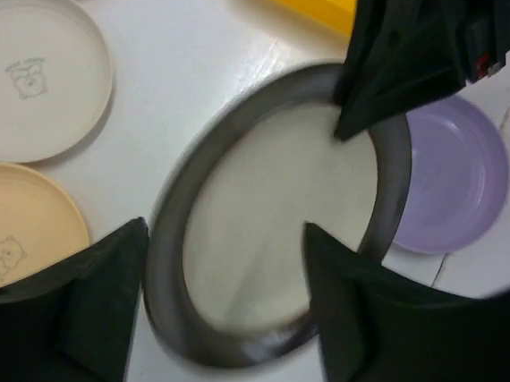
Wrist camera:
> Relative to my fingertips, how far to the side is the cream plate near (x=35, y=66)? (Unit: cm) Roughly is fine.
left: 23 cm
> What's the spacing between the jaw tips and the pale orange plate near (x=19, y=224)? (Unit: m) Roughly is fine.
0.34 m
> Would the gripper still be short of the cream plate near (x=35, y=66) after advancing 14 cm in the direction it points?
yes
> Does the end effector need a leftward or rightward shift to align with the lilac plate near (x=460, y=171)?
right
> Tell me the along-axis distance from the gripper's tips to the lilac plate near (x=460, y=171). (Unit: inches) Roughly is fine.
9 in
